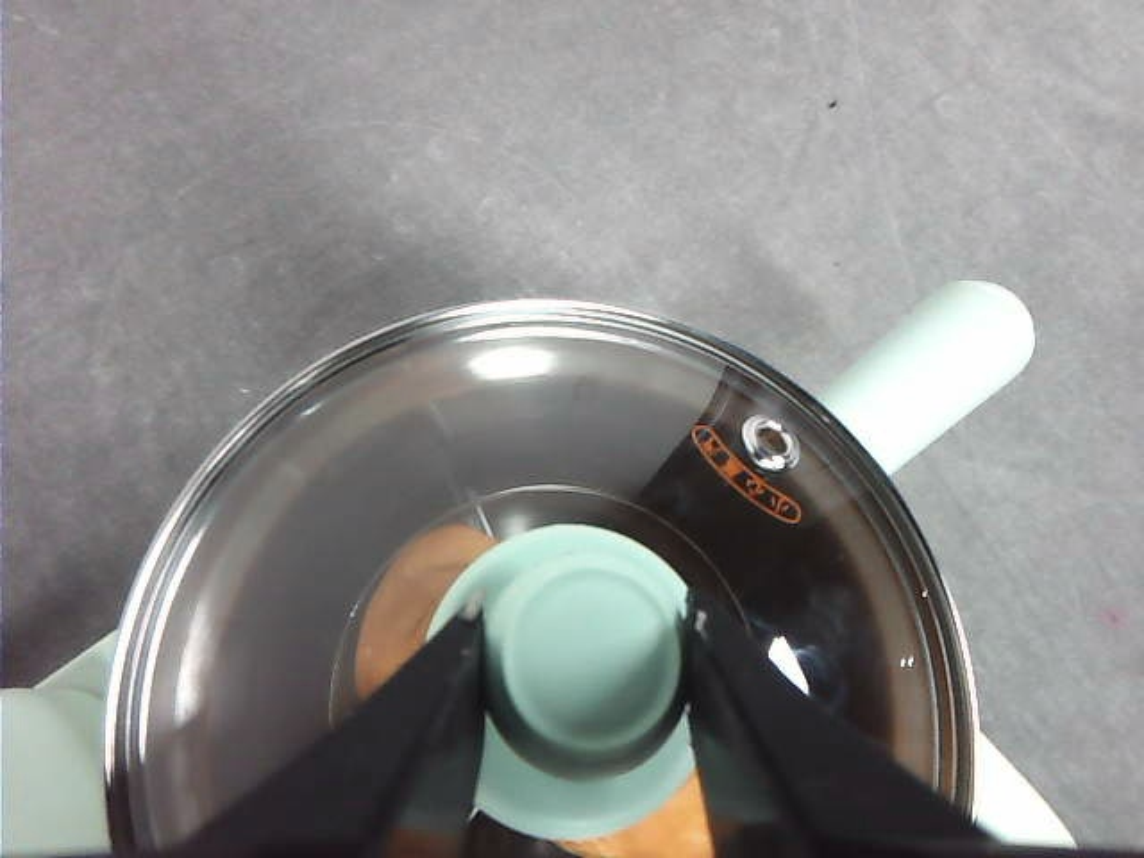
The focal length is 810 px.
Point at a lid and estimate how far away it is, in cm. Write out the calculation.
Location: (462, 429)
Edge pixels: (136, 584), (923, 543)
Apparent size = sqrt((923 - 136)^2 + (584 - 543)^2) = 788 px
Physical size: about 15.5 cm
Depth = focal length * physical size / apparent size = 810 * 15.5 / 788 = 15.9 cm
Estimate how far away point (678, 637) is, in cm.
11.3
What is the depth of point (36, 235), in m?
0.337
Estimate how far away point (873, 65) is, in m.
0.408
